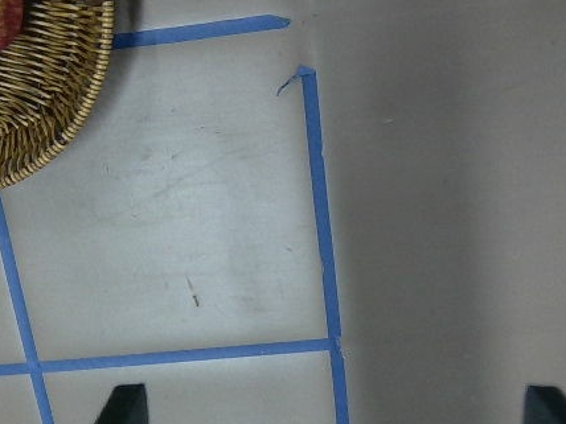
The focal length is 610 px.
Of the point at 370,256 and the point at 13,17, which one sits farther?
the point at 370,256

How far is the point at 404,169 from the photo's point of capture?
42.2 cm

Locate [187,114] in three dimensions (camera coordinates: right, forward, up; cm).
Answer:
(-6.6, 41.8, 6.7)

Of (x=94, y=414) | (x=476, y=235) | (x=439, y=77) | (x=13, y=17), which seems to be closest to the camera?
(x=13, y=17)

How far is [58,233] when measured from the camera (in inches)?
17.51

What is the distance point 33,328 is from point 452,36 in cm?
37.0

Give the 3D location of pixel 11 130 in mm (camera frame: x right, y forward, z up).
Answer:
(-189, 421, 57)

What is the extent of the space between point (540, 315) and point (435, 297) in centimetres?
7.6

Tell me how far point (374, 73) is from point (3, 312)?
0.327 metres

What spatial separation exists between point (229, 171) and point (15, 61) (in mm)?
162

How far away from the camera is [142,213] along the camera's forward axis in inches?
17.25

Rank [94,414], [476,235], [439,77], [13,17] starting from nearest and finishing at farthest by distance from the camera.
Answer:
[13,17] < [439,77] < [476,235] < [94,414]

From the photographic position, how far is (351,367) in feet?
1.525

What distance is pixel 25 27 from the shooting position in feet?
1.316

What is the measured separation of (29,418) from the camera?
1.603 ft

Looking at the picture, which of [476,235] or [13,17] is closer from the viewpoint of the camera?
[13,17]

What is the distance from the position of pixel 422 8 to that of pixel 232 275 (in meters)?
0.226

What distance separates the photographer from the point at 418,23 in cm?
39.6

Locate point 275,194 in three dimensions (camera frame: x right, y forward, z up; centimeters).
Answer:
(-0.5, 43.1, 1.2)

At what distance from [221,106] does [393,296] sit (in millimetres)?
184

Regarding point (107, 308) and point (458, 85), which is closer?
point (458, 85)

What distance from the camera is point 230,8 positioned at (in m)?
0.398

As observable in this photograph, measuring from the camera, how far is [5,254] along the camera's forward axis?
451mm
